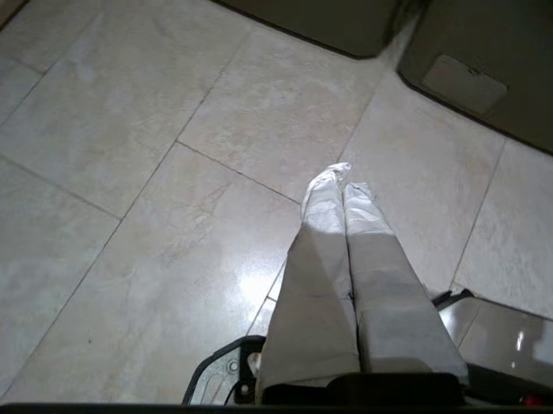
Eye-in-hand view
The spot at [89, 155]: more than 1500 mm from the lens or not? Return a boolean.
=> False
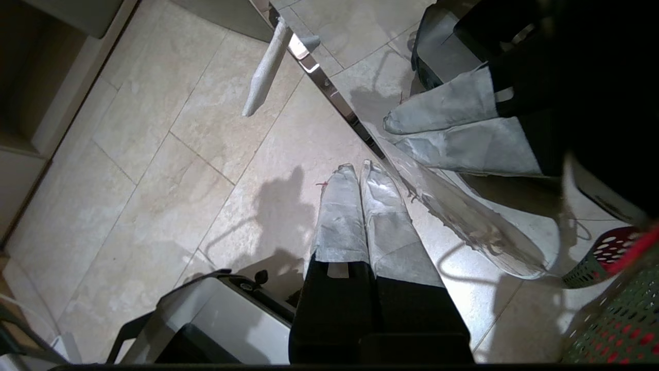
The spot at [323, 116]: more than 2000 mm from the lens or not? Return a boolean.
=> False
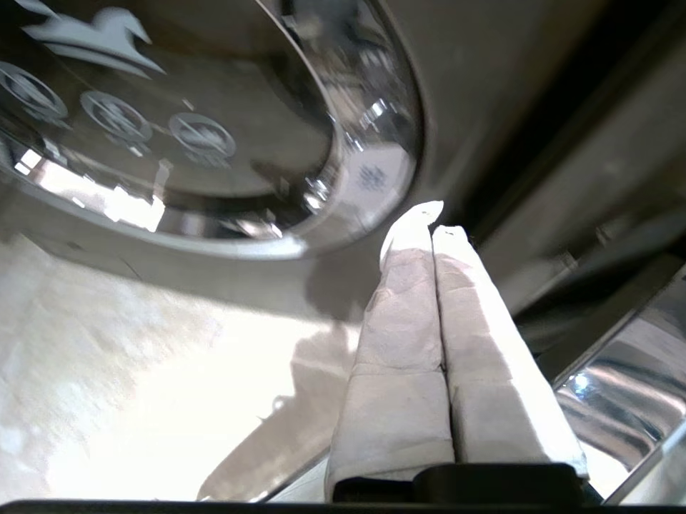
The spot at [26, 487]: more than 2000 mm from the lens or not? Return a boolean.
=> False
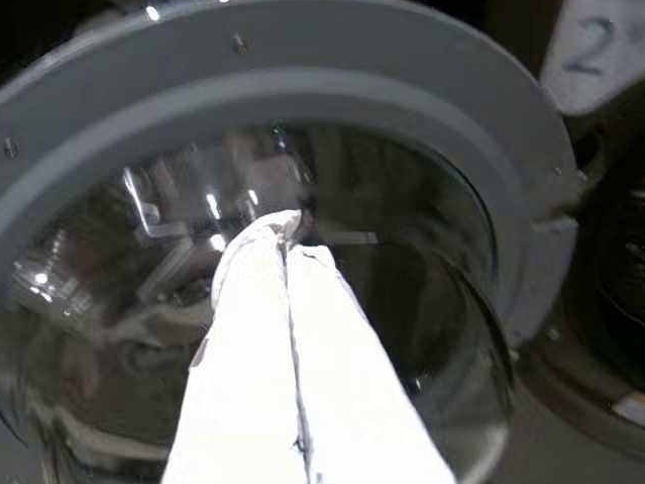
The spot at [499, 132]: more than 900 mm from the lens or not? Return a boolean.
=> False
